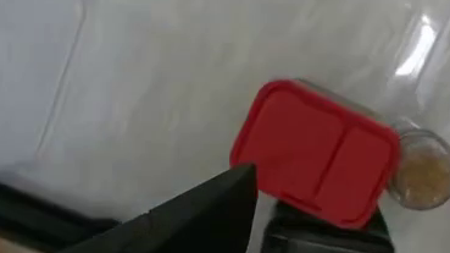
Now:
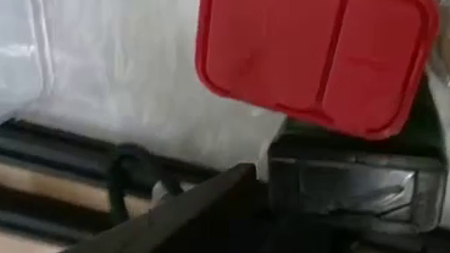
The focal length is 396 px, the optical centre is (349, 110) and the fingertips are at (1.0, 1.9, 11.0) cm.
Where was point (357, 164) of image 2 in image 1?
[331, 245]
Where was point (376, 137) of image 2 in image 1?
[347, 227]
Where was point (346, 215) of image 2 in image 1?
out of view
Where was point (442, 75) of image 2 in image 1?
[393, 190]
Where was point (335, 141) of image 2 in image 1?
[318, 227]
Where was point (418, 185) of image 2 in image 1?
out of view
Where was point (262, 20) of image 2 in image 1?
[290, 134]
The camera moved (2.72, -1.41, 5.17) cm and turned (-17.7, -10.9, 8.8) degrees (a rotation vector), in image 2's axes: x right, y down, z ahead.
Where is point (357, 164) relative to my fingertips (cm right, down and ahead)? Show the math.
Same point in image 1: (331, 245)
Lens distortion: small
Corrected for the turn = (331, 245) rotated by (17.7, 10.9, -8.8) degrees = (417, 114)
Shift in x = 417 - 357 = 60 px
Pixels from centre = 417 - 349 = 68 px
Depth = (focal length * move right - pixels from centre * move ahead) / shift = (396 * 2.72 - 68 * 5.17) / 60 = (1077.12 - 351.56) / 60 = 725.56 / 60 = 12.1 cm
Right of the camera = (x - centre x) * depth / focal length = (357 - 349) * 12.1 / 396 = 0.2 cm
Down from the camera = (y - centre y) * depth / focal length = (164 - 110) * 12.1 / 396 = 1.6 cm
Offset = (right, down, depth) - fingertips = (0.2, 1.6, 12.1) - (1.0, 1.9, 11.0) = (-0.8, -0.3, 1.1) cm
Between the fingers? maybe
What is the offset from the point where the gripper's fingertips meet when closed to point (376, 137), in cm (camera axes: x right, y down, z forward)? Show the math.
Same point in image 1: (347, 227)
Lens distortion: small
Corrected for the turn = (347, 227) rotated by (17.7, 10.9, -8.8) degrees = (430, 96)
Shift in x = 430 - 376 = 54 px
Pixels from centre = 430 - 349 = 81 px
Depth = (focal length * move right - pixels from centre * move ahead) / shift = (396 * 2.72 - 81 * 5.17) / 54 = (1077.12 - 418.77) / 54 = 658.35 / 54 = 12.2 cm
Right of the camera = (x - centre x) * depth / focal length = (376 - 349) * 12.2 / 396 = 0.8 cm
Down from the camera = (y - centre y) * depth / focal length = (137 - 110) * 12.2 / 396 = 0.8 cm
Offset = (right, down, depth) - fingertips = (0.8, 0.8, 12.2) - (1.0, 1.9, 11.0) = (-0.2, -1.1, 1.2) cm
Between the fingers? no
